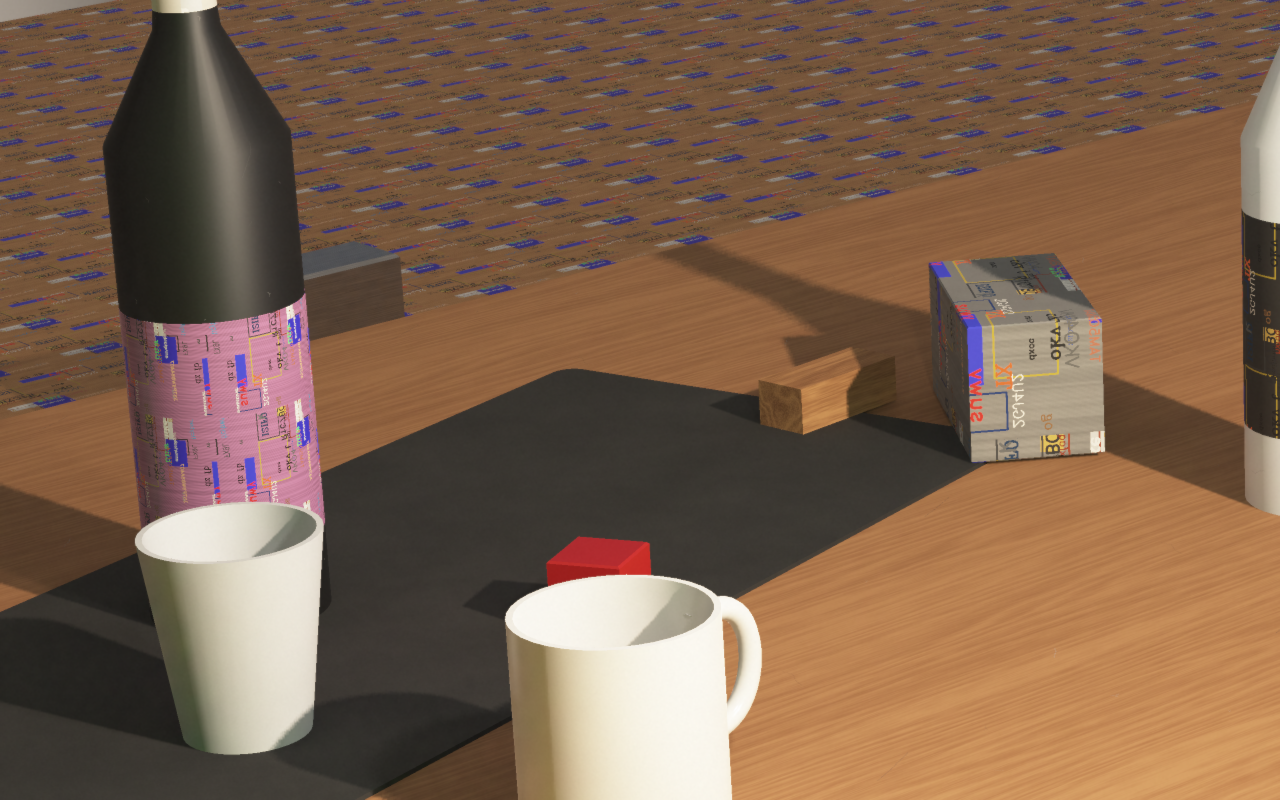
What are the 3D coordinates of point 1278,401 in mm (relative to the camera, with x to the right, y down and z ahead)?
(314, 1, 1881)

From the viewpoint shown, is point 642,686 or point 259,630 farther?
point 259,630

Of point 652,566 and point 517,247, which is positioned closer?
point 652,566

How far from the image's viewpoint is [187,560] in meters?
1.70

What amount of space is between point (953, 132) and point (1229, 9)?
0.90 meters

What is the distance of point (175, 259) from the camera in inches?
69.20

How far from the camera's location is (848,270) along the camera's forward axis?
2.39 meters

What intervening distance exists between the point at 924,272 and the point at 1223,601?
24.35 inches

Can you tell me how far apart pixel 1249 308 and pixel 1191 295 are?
15.91 inches

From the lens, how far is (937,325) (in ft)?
6.85

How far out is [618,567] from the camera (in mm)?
1765

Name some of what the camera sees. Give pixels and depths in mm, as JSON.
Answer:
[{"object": "mug", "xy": [626, 694], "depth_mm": 1524}, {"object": "block", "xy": [827, 390], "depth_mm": 2071}]

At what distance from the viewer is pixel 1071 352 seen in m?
1.98

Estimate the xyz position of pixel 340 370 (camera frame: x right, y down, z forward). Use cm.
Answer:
(-17.6, -1.7, 224.0)

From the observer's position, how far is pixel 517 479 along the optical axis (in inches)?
79.40

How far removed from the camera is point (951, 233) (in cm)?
245.9

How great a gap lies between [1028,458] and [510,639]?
0.52 metres

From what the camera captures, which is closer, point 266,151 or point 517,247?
point 266,151
